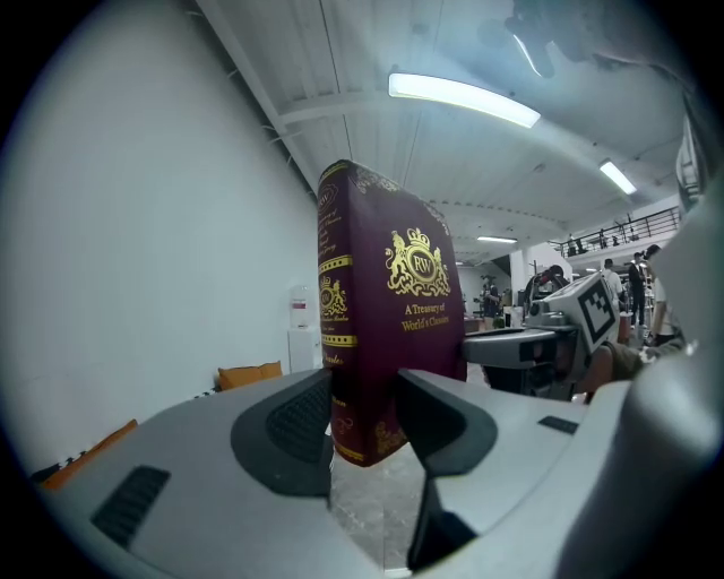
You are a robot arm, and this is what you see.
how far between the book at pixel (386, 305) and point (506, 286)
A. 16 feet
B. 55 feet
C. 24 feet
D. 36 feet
C
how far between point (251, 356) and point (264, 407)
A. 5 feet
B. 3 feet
A
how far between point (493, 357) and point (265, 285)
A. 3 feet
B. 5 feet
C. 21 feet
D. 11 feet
B
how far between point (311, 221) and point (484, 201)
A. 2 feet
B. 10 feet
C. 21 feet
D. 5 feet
B
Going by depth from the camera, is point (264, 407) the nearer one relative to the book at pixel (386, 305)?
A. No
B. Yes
B
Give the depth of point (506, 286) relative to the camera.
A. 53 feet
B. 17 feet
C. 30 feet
B
